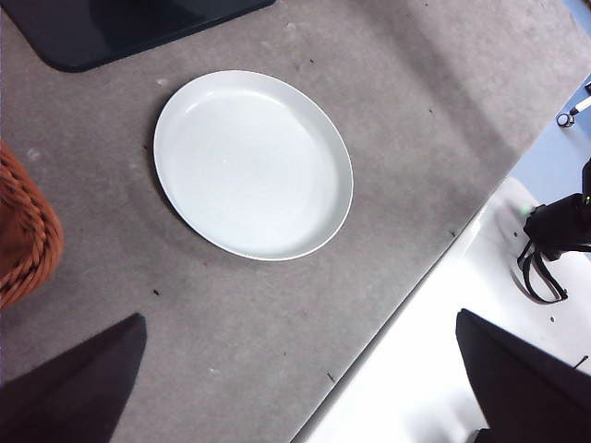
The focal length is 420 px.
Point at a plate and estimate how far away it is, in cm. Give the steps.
Location: (255, 171)
Edge pixels: (159, 118), (347, 212)
Apparent size = sqrt((347 - 159)^2 + (212 - 118)^2) = 210 px
Actual size ≈ 18.8 cm
Depth = focal length * actual size / apparent size = 420 * 18.8 / 210 = 37.6 cm
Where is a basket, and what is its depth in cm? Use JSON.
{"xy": [31, 235], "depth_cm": 24.3}
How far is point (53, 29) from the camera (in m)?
0.347
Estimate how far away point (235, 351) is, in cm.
33.0
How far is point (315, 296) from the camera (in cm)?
37.5
